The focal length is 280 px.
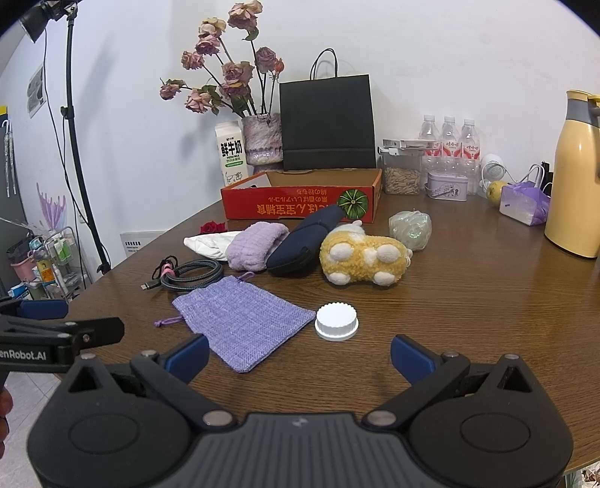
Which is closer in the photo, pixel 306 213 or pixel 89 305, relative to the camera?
pixel 89 305

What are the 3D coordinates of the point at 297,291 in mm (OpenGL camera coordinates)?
(-6, -25, -326)

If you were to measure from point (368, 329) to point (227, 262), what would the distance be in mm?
243

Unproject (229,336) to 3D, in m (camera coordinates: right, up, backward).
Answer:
(-0.070, -0.063, -0.258)

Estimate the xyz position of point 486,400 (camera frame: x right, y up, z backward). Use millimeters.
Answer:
(48, -33, -54)

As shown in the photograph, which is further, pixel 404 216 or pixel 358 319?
pixel 404 216

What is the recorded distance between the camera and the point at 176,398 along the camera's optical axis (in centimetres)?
6.1

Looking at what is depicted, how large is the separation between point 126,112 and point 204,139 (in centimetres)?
45.5

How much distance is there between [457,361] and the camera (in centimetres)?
7.9

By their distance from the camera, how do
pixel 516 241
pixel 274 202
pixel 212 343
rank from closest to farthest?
1. pixel 212 343
2. pixel 516 241
3. pixel 274 202

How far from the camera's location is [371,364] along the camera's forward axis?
21.7 cm

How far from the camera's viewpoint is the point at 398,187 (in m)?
0.683

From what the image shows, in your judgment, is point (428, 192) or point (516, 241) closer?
point (516, 241)

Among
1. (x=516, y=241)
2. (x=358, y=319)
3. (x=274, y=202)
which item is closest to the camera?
(x=358, y=319)

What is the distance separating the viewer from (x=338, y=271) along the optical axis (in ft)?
1.009

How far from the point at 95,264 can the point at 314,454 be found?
1.875 m

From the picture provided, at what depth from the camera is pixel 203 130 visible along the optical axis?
861 millimetres

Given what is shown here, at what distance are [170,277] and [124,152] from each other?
1.029 m

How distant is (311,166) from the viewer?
0.723 metres

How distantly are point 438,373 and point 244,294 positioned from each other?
26.6cm

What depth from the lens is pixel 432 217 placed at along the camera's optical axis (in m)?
0.524

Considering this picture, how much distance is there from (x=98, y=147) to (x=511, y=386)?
1554 millimetres

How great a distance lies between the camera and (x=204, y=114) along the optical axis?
828mm
